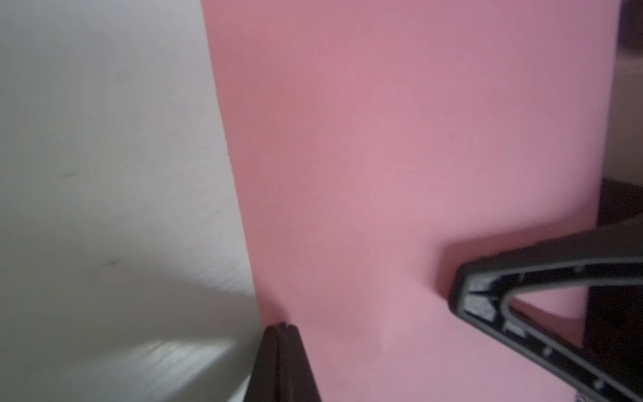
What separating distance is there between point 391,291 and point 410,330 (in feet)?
0.062

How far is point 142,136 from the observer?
59 mm

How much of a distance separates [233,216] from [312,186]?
24 millimetres

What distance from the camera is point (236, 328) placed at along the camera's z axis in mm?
87

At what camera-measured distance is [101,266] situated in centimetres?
5.7

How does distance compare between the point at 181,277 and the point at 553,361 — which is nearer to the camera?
the point at 181,277

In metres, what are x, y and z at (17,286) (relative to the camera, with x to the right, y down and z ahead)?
(-0.057, 0.015, 0.047)

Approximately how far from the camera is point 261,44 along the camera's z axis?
0.070m

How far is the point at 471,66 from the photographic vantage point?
3.58 inches

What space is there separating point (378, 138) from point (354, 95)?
0.047 feet

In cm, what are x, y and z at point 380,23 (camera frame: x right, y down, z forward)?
(1.6, -4.6, 7.8)

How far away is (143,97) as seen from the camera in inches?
2.28

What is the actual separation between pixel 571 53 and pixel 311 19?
8.8cm

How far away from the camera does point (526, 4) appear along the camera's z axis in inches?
3.60

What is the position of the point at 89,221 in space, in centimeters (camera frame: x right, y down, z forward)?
(-4.9, 0.4, 5.4)

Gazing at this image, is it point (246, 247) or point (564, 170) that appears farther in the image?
point (564, 170)

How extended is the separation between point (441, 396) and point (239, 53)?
141 millimetres

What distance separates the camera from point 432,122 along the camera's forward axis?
0.092m

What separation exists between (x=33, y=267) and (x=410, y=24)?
4.09 inches

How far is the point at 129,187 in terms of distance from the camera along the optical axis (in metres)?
0.059

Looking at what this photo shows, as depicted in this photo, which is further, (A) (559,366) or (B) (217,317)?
(A) (559,366)
